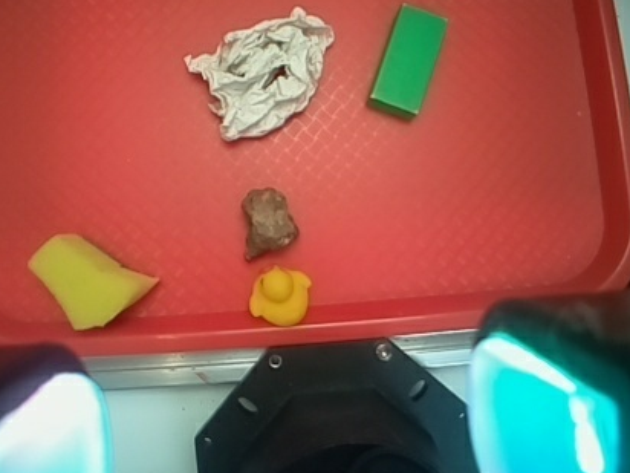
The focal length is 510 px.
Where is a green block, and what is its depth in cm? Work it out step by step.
Pixel: (409, 60)
Edges: (391, 114), (425, 11)
Span in the image = √((425 - 391)² + (114 - 11)²) = 108 px
True span ≈ 7.4 cm
Distance from the camera = focal length × true span / span in the image = 510 × 7.4 / 108 = 34.9 cm
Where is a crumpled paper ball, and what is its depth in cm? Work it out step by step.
Pixel: (263, 69)
Edges: (214, 101), (332, 40)
Span in the image = √((332 - 214)² + (101 - 40)²) = 133 px
True span ≈ 8.8 cm
Distance from the camera = focal length × true span / span in the image = 510 × 8.8 / 133 = 33.7 cm
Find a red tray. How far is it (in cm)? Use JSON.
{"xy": [563, 98], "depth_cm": 33.8}
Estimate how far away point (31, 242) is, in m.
0.33
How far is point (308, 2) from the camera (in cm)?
34.1
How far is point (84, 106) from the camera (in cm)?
33.4
